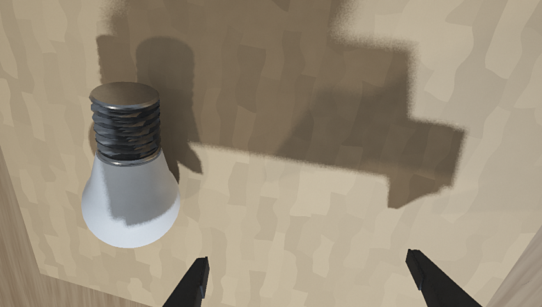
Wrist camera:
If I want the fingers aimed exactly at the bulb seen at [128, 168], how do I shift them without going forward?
left by 7.1 cm, then up by 3.3 cm
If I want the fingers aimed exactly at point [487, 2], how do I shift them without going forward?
right by 5.6 cm, then up by 9.3 cm
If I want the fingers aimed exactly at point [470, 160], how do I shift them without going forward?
right by 6.6 cm, then up by 3.5 cm
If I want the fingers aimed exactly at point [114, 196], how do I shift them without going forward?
left by 7.8 cm, then up by 2.2 cm
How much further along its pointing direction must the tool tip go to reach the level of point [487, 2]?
2.1 cm
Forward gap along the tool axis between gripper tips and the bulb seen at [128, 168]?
1.7 cm
